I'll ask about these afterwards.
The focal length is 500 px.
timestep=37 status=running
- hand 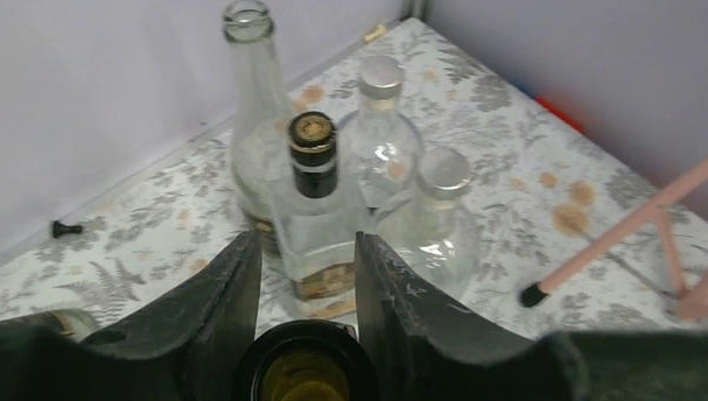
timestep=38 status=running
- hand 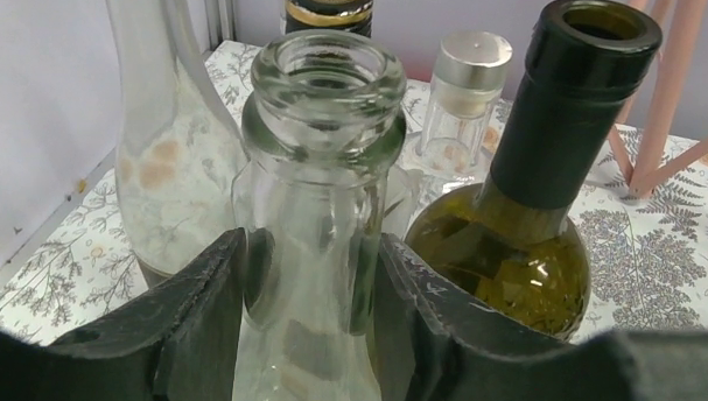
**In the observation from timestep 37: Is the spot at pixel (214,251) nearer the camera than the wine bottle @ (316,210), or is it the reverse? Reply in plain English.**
The wine bottle @ (316,210) is nearer.

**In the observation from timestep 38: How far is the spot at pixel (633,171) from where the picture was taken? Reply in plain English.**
Estimated at 48.3 cm.

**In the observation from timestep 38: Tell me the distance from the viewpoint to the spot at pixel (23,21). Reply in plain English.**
Around 36.5 cm.

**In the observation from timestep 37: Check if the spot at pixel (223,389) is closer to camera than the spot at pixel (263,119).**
yes

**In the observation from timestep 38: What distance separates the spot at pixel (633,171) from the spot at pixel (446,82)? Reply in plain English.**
The distance is about 33.6 cm.

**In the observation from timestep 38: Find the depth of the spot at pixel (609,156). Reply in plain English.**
Depth: 53.8 cm.

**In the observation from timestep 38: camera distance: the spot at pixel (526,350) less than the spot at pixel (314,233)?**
yes

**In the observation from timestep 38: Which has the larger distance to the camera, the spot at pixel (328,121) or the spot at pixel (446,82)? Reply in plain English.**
That's the spot at pixel (446,82).

